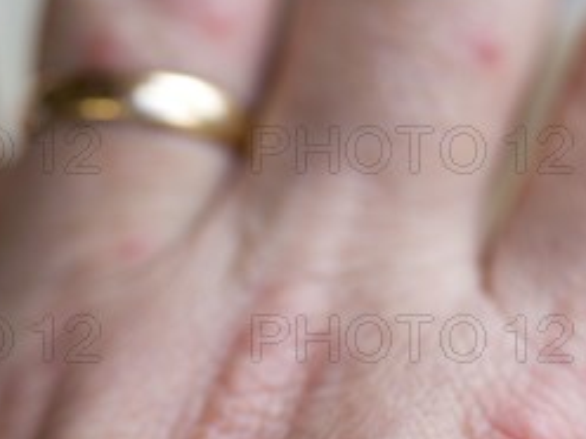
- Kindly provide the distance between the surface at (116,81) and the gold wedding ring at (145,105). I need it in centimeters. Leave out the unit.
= 0.4
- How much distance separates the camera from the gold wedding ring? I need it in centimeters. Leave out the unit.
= 26.4
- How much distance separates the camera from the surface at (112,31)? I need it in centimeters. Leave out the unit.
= 26.7
